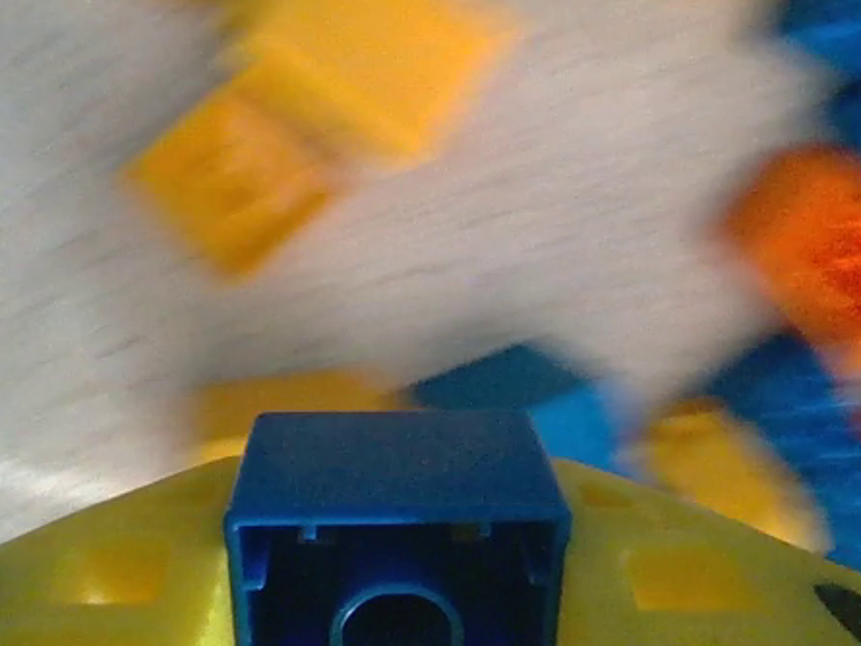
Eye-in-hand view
(1) the yellow lego at (235,180), width
I need it in cm. Tell me briefly.
Solution: It measures about 2.9 centimeters.
(2) How far is the blue lego at (397,542) from the bigger yellow block at (362,41)? I need it in cm. Tell me briefly.
Solution: About 8.4 centimeters apart.
(3) Determine the distance from the blue studded plastic brick at (776,387) to the yellow lego at (235,180). I need it in cm. Tell me briefly.
Solution: Somewhere around 14.1 centimeters.
